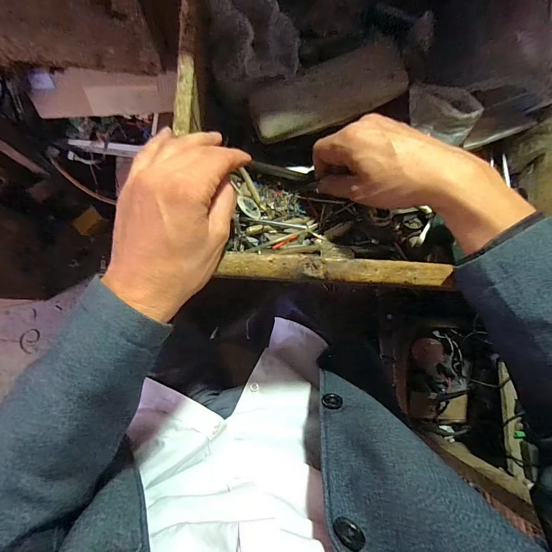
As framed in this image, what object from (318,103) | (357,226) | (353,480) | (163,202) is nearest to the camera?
(163,202)

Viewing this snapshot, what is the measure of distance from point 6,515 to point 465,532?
11.14 inches

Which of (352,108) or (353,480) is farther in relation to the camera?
(352,108)

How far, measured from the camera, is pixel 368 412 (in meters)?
0.317

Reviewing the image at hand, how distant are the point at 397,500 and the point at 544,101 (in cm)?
39.8

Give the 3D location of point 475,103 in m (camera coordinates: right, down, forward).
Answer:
(0.196, -0.170, 0.317)

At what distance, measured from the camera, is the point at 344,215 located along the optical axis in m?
0.371

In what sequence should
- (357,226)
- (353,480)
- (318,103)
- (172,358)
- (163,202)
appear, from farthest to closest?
(172,358), (357,226), (318,103), (353,480), (163,202)

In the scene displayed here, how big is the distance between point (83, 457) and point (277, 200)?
297 millimetres

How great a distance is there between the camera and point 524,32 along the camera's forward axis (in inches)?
12.34

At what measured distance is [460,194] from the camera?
24.6 centimetres

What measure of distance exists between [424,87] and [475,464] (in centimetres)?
64.9

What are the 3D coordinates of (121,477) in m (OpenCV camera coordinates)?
(-0.138, 0.180, 0.289)

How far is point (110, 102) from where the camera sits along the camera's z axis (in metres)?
0.597

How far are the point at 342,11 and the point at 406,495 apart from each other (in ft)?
1.392

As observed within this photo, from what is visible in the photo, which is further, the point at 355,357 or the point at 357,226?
the point at 355,357

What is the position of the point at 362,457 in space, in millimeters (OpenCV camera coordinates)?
(71, 149, 267)

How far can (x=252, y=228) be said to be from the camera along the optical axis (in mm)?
354

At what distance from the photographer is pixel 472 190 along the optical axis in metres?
0.244

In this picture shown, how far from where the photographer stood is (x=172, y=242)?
0.210m

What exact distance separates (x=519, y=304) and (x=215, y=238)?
0.742 feet

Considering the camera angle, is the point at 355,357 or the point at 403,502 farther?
the point at 355,357

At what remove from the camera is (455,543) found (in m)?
0.188
